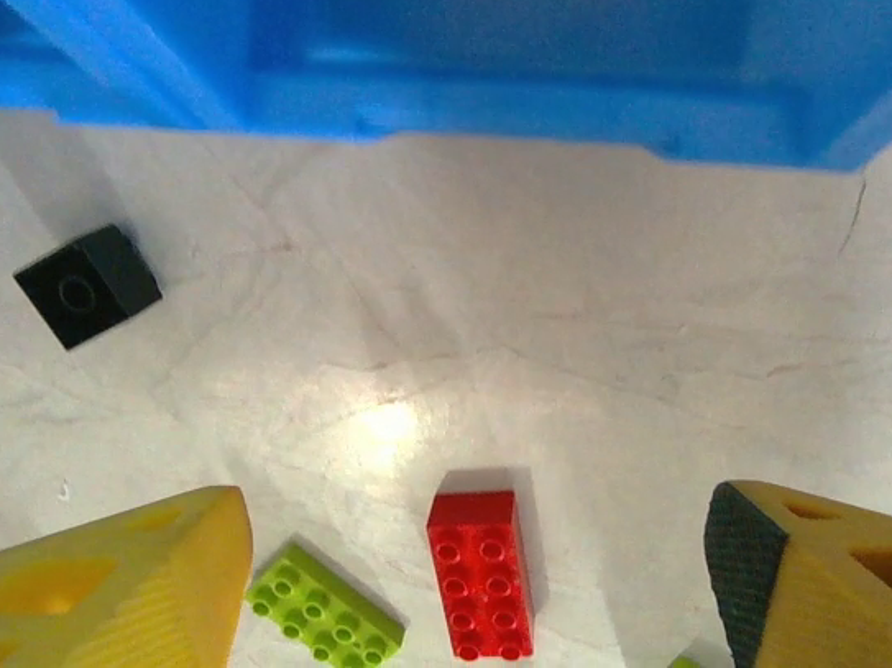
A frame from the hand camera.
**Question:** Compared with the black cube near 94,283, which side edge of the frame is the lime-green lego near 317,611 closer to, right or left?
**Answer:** right

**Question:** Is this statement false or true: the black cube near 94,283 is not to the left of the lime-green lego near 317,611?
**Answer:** false

